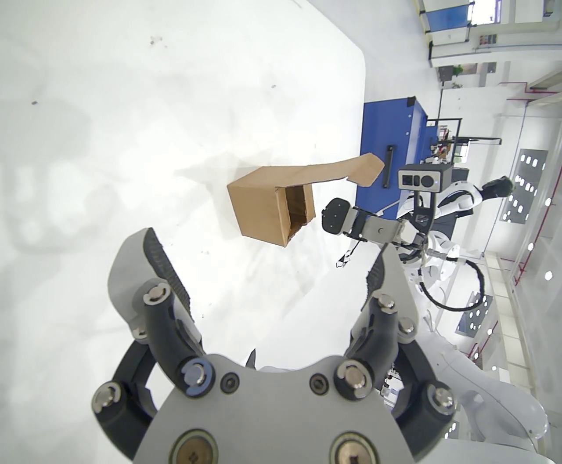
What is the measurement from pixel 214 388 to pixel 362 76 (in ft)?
2.408

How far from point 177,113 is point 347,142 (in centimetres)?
48.5

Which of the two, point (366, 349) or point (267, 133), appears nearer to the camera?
point (366, 349)

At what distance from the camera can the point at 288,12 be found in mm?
291

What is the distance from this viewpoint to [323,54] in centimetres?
38.7

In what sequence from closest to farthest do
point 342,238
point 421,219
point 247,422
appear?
point 247,422 < point 421,219 < point 342,238

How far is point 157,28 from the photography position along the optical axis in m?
0.171

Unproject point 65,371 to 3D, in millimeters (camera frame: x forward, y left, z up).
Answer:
(167, 183, -117)

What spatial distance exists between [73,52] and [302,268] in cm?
47.6

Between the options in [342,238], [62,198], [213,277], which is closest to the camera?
[62,198]

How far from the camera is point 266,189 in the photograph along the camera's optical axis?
0.795 ft

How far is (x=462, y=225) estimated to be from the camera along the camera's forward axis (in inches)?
243.65

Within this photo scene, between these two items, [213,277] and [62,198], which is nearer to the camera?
[62,198]

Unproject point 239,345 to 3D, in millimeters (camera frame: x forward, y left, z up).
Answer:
(368, 61, -190)

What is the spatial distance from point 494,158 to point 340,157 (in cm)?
712.5

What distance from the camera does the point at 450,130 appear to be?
364.4 cm

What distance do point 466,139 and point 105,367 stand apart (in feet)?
18.099

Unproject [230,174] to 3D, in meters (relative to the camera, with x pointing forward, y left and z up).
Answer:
(0.277, 0.057, 0.083)

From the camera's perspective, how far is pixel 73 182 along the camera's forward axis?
152 mm

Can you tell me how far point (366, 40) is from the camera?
81.35 inches

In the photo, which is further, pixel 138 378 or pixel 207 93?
pixel 207 93

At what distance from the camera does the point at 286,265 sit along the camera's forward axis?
441mm

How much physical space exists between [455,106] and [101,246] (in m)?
8.189
